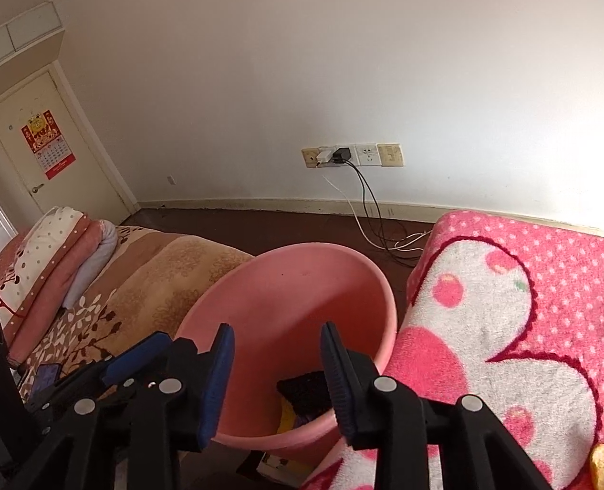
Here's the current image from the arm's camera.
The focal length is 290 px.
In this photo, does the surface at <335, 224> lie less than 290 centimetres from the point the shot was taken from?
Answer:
Yes
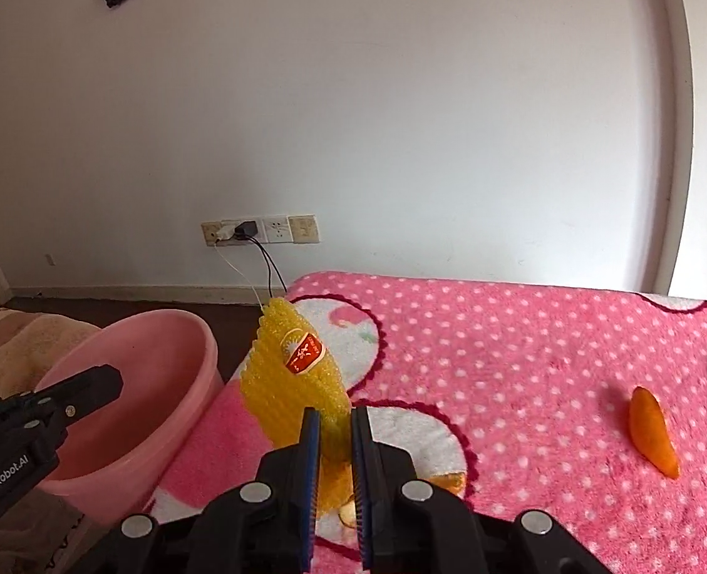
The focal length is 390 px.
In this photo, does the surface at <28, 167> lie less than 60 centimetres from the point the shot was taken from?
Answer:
No
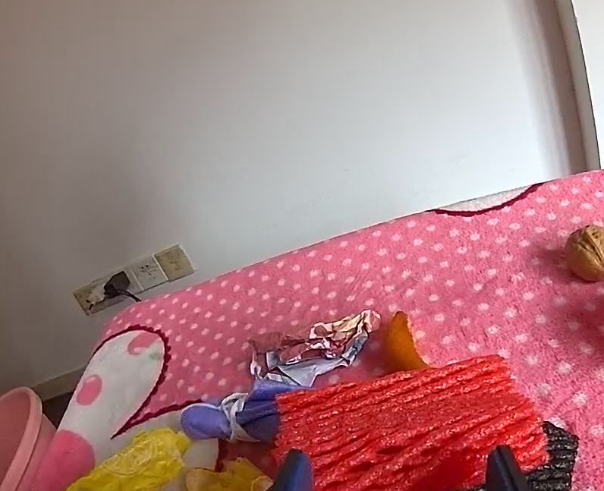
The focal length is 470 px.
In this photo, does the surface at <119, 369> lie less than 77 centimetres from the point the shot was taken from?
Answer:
Yes
